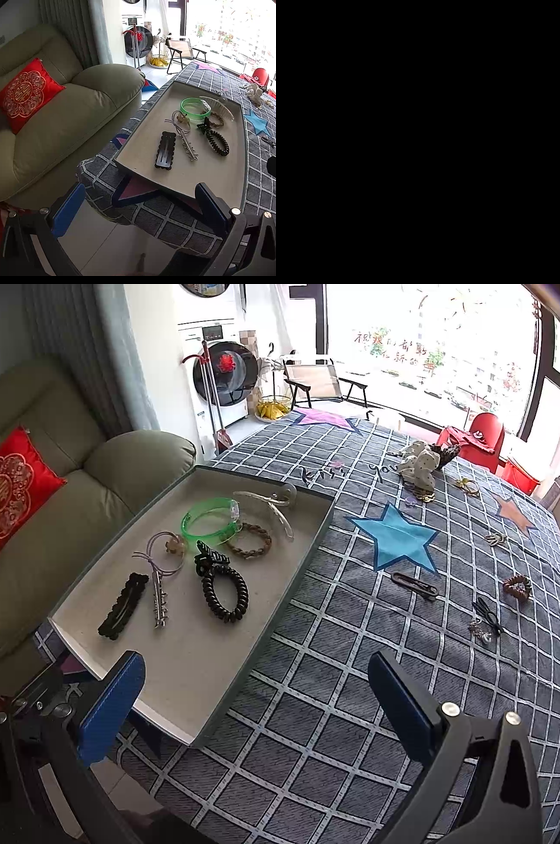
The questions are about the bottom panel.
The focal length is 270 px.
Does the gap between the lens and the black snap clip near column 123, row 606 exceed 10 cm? Yes.
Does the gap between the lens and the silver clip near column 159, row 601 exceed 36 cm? No.
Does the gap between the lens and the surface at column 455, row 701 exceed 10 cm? Yes.
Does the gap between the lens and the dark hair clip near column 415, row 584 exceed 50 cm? No.
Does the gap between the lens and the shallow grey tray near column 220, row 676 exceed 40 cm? No.
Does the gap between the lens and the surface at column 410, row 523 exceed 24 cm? Yes.
